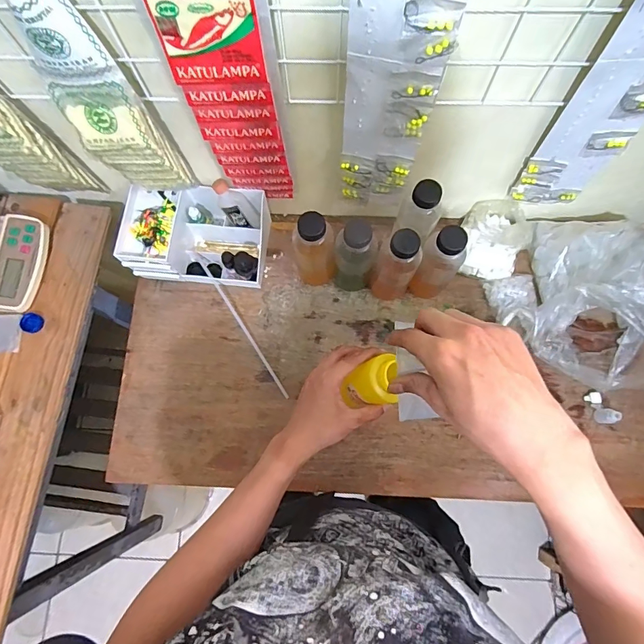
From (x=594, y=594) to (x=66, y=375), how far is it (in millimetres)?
698

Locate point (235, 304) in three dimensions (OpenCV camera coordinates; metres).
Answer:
(-0.156, -0.032, 0.730)

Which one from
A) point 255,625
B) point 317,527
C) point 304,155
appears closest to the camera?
point 255,625

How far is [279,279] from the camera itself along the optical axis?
0.742 m

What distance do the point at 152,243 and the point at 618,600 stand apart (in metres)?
0.703

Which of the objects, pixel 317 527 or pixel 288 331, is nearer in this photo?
pixel 317 527

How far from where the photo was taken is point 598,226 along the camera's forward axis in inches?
26.03

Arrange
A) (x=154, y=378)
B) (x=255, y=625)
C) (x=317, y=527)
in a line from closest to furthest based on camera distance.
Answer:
1. (x=255, y=625)
2. (x=317, y=527)
3. (x=154, y=378)

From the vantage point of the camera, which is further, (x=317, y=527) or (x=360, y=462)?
(x=360, y=462)

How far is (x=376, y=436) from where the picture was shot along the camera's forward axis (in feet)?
2.226

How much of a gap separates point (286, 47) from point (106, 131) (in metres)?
0.239

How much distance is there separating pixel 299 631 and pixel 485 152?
619 mm

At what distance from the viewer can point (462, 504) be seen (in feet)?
4.309

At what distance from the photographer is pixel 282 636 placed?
0.259m

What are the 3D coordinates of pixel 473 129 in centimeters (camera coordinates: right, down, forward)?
(20.4, -25.9, 54.4)

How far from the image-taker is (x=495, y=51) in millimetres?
427

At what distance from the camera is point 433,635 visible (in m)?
0.283

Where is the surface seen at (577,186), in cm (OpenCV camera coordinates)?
(39.5, -20.9, 62.4)

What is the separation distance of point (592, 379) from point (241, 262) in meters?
0.626

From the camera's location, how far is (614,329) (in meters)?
0.701

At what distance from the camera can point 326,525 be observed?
42.9 cm

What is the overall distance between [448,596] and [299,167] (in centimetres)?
57.1
